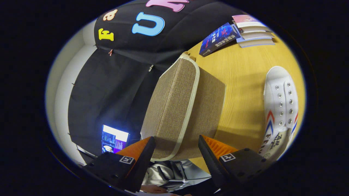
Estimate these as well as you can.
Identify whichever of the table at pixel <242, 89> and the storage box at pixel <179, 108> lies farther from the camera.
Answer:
The table.
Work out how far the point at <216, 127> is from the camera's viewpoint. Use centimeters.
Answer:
23.1cm.
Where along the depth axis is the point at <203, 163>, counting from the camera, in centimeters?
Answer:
20.8cm.
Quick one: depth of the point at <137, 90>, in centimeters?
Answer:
104.4cm.
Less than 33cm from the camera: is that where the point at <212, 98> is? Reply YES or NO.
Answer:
YES.
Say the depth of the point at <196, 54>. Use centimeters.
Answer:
52.4cm.
